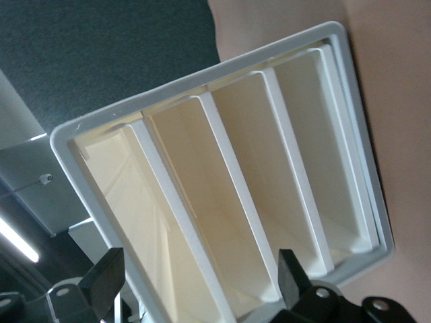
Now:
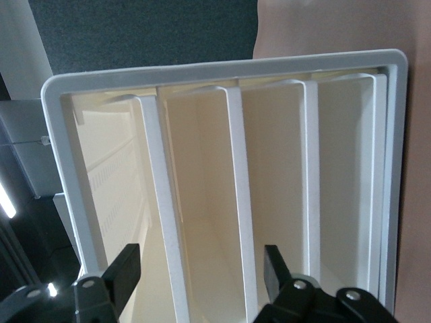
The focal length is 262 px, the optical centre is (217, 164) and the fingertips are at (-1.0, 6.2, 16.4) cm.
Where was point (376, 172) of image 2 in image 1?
[345, 127]
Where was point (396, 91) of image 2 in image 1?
[341, 55]
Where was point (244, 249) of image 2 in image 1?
[252, 223]
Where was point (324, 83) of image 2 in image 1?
[280, 65]
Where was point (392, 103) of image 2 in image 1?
[341, 66]
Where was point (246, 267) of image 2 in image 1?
[258, 237]
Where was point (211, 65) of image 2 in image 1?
[181, 81]
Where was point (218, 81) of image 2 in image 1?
[190, 91]
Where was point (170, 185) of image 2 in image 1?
[176, 188]
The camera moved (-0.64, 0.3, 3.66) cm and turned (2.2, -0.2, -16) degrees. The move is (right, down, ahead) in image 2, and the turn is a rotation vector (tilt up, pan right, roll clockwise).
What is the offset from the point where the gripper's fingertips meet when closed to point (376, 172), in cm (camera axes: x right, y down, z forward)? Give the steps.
In image 1: (345, 127)
Lens distortion: small
With the camera's turn undone = (345, 127) rotated by (-2.2, 0.2, 16) degrees = (350, 174)
Parallax in x = 350 - 376 = -26 px
Pixels from centre = 350 - 217 = 133 px
Depth = (focal length * move right - pixels from centre * move ahead) / parallax = (262 * (-0.64) - 133 * 3.66) / (-26) = (-167.68 - 486.78) / (-26) = -654.46 / (-26) = 25.2 cm
Right of the camera ≈ 15.5 cm
Down from the camera ≈ 0.8 cm
Offset = (right, down, depth) - fingertips = (15.5, 0.8, 25.2) - (-1.0, 6.2, 16.4) = (16.5, -5.4, 8.8) cm
Would the fingertips close on that exact spot? no
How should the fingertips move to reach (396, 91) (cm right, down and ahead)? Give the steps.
In image 1: (341, 55)
Lens distortion: small
With the camera's turn undone = (341, 55) rotated by (-2.2, 0.2, 16) degrees = (364, 104)
Parallax in x = 364 - 396 = -32 px
Pixels from centre = 364 - 217 = 147 px
Depth = (focal length * move right - pixels from centre * move ahead) / parallax = (262 * (-0.64) - 147 * 3.66) / (-32) = (-167.68 - 538.02) / (-32) = -705.7 / (-32) = 22.1 cm
Right of the camera ≈ 15.3 cm
Down from the camera ≈ -6.2 cm
Offset = (right, down, depth) - fingertips = (15.3, -6.2, 22.1) - (-1.0, 6.2, 16.4) = (16.3, -12.4, 5.7) cm
Would the fingertips close on that exact spot? no
